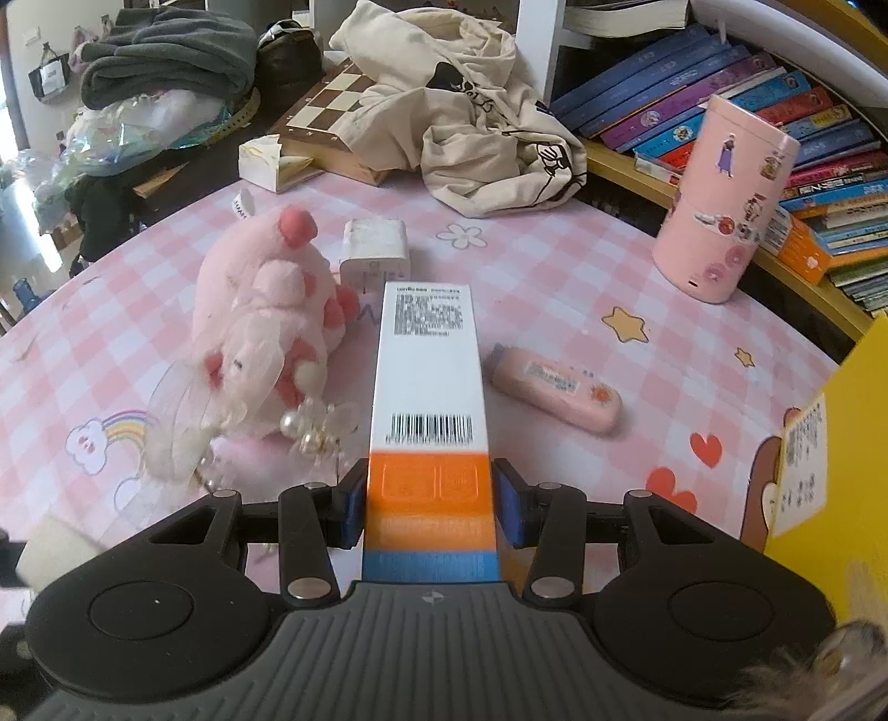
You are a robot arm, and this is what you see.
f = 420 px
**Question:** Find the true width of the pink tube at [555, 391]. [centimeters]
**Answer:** The pink tube at [555, 391]: about 2.7 cm.

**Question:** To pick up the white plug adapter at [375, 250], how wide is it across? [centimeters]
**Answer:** 4.2 cm or so.

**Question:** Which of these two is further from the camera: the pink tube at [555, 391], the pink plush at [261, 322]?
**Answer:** The pink tube is more distant.

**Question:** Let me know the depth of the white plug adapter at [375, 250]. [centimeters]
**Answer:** Its depth is about 25.0 cm.

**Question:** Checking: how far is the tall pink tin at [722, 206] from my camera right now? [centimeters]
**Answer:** Its depth is about 23.2 cm.

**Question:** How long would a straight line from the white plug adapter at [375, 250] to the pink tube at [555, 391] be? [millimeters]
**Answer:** Roughly 138 mm.

